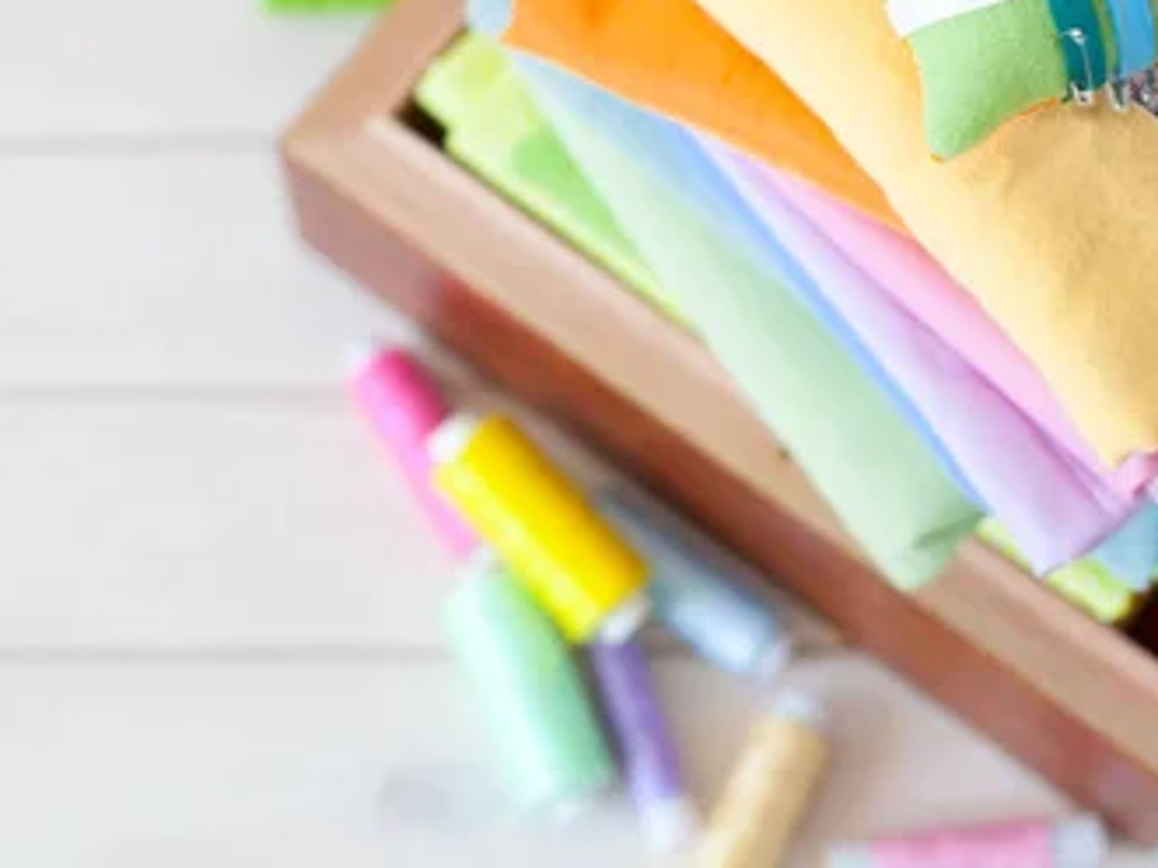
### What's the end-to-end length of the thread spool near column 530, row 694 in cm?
Around 5.6 cm

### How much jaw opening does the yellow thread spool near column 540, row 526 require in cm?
Around 2.2 cm

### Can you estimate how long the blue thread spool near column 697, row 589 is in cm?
Around 5.4 cm

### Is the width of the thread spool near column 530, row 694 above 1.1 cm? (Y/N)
Y

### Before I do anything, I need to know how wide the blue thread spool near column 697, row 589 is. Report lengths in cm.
Around 2.0 cm

